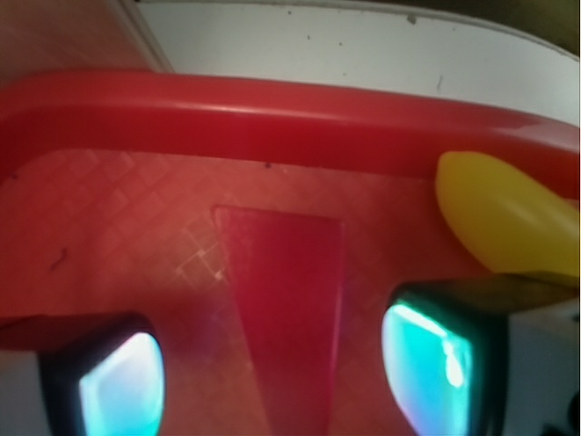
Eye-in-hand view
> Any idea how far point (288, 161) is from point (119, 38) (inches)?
2.1 in
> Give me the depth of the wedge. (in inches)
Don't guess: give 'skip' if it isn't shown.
3.2 in
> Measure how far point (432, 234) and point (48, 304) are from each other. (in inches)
4.6 in
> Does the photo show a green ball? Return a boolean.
false
